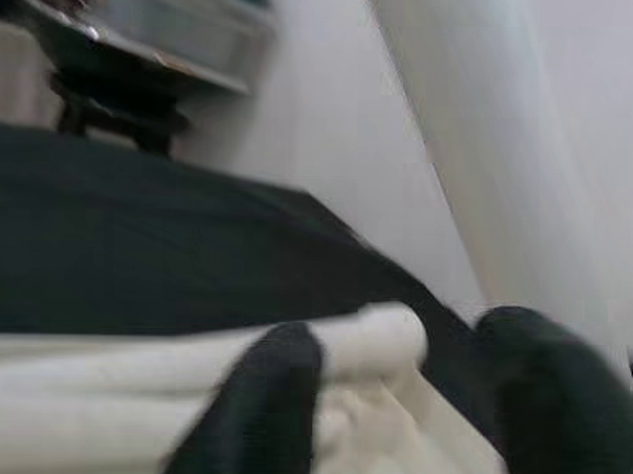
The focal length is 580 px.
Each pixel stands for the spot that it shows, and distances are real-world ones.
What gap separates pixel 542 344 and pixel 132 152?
0.878m

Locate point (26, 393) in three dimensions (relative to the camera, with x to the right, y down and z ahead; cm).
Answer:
(-11.6, 6.3, 23.7)

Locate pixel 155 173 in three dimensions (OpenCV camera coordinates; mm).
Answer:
(-231, -90, 864)

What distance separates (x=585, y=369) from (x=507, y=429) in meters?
0.014

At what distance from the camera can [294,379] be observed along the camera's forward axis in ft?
0.271

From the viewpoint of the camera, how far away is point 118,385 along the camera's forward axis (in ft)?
0.865

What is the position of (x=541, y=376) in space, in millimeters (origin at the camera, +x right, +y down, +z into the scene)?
(30, 18, 73)

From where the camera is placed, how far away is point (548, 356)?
0.074 metres

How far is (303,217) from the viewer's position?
81.6 cm

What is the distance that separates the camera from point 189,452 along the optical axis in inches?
2.74

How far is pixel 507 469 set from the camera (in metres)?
0.083

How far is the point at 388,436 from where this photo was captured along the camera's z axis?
1.244 feet

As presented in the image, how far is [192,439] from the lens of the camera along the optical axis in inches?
2.83

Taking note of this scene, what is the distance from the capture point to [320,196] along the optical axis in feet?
3.273
